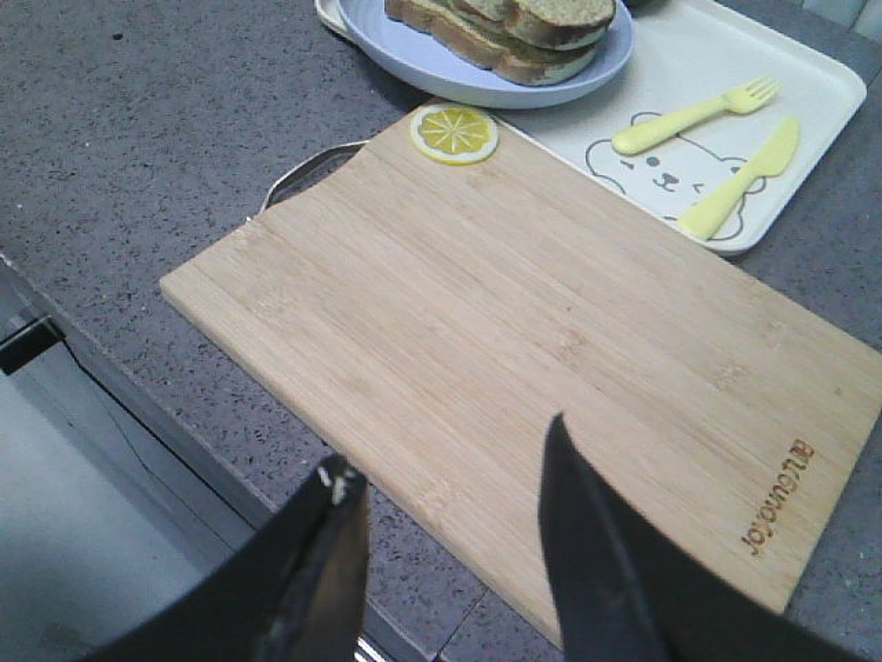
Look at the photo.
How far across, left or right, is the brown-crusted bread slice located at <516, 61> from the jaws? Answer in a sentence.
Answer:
It's 4.9 centimeters right.
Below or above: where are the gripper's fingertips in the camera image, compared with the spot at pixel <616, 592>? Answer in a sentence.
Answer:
The gripper's fingertips appear above the spot at pixel <616, 592> in the camera image.
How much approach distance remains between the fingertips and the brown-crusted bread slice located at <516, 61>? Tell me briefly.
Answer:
Approximately 40.6 centimeters.
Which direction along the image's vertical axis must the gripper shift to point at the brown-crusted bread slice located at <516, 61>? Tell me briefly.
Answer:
Up, in its own frame.
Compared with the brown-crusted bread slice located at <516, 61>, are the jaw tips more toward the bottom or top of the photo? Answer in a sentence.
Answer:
The jaw tips are nearer the bottom of the photo than the brown-crusted bread slice located at <516, 61>.
